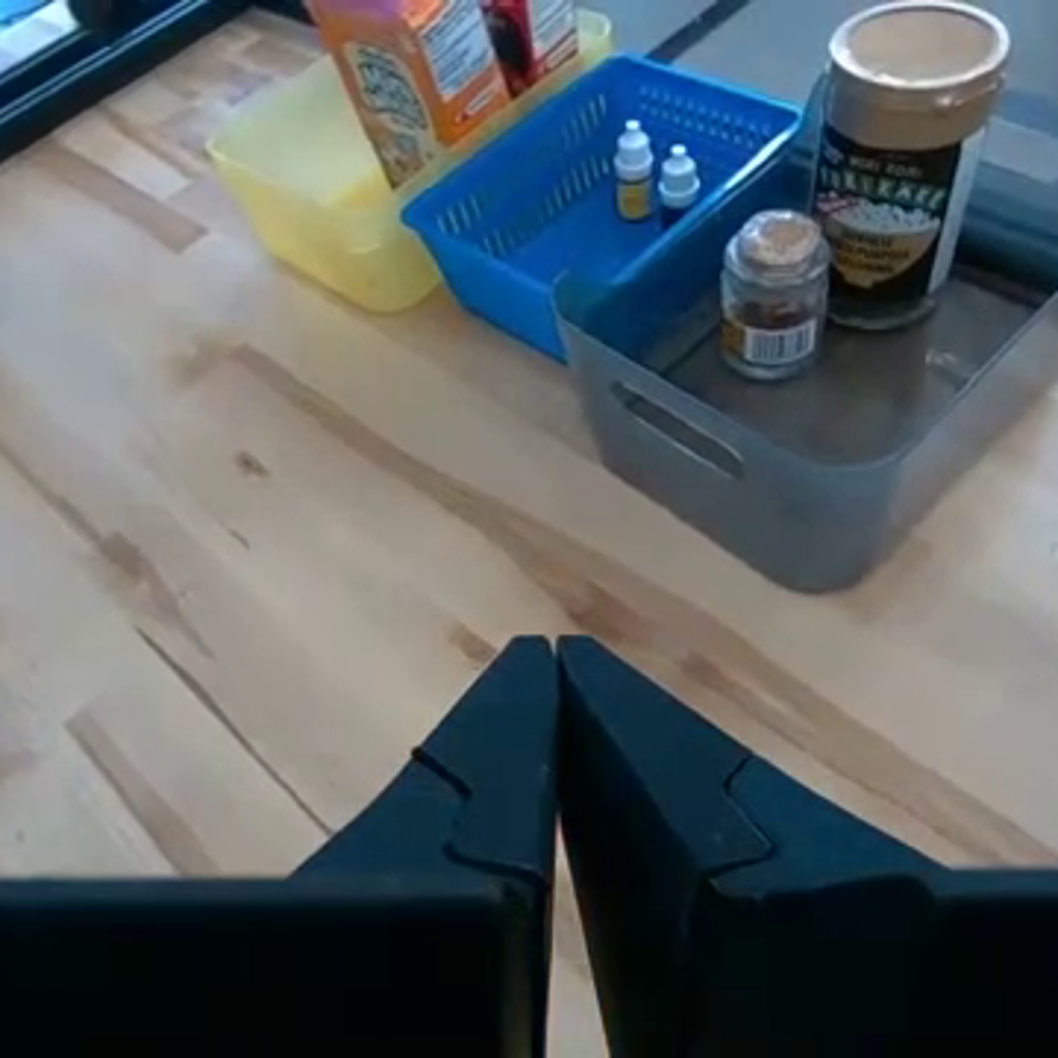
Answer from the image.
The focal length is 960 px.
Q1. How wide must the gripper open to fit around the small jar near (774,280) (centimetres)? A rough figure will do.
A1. Approximately 4 cm.

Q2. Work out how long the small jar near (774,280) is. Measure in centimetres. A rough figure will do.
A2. Approximately 7 cm.

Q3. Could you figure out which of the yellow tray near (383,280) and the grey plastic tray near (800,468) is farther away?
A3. The more distant is the yellow tray.

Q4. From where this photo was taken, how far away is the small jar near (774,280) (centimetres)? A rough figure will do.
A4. Close to 36 cm.

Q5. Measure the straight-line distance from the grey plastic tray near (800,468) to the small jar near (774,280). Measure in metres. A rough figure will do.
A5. I get 0.11 m.

